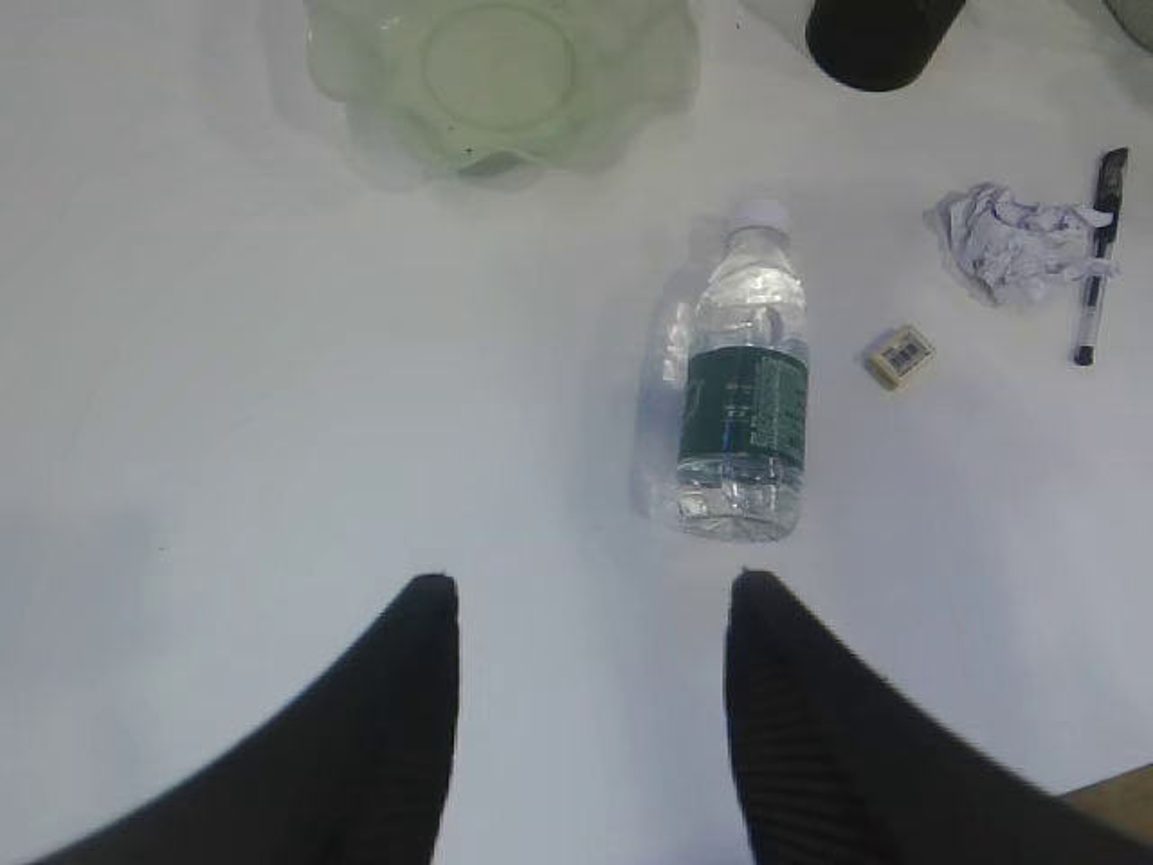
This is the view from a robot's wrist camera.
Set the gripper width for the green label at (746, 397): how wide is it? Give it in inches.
2.2 in
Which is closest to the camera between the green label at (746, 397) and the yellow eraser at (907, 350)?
The green label
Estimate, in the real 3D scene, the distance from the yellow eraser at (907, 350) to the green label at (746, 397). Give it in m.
0.121 m
